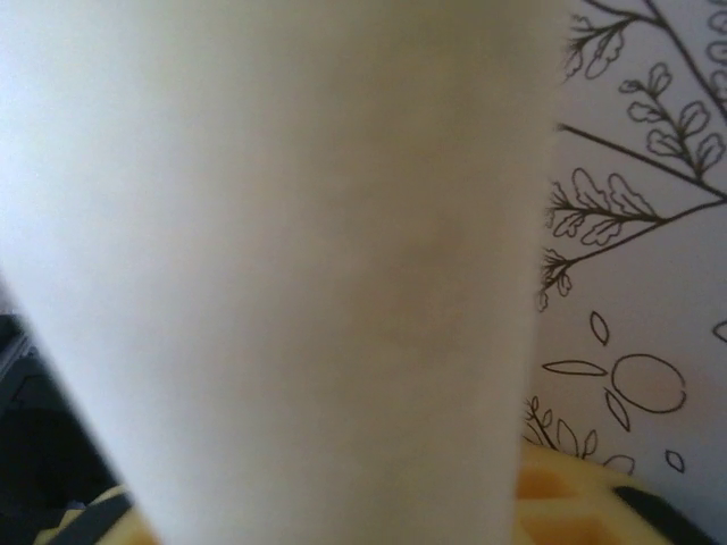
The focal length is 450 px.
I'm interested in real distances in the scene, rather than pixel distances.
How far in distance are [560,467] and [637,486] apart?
11mm

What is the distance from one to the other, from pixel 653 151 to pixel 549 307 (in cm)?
2.6

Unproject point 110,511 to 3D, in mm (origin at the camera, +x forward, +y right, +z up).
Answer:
(60, -35, -33)

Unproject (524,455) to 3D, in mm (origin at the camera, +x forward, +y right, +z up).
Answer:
(73, 26, -30)

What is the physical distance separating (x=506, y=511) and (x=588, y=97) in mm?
55

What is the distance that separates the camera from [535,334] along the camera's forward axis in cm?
7.0

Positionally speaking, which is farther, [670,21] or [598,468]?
[598,468]

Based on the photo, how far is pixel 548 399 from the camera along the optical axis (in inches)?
2.85

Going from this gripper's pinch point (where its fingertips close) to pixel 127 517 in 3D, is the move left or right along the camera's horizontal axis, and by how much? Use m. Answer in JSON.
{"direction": "left", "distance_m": 0.033}

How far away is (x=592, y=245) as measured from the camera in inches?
2.37

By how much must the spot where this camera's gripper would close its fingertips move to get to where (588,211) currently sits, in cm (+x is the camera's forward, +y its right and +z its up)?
(-3.4, 2.9, 4.4)

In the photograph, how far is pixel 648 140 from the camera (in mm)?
52

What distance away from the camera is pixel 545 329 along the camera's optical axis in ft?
0.226

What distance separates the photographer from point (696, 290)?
0.053 metres

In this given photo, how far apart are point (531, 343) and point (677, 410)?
0.021 meters

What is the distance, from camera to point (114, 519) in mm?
58

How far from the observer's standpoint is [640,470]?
0.065 metres

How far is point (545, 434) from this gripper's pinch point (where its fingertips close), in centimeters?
3.6

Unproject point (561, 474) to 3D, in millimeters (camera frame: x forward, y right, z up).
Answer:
(69, 31, -32)

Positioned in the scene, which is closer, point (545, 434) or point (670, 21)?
point (670, 21)

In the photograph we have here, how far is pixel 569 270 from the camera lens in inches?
2.50

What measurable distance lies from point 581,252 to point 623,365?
17 mm
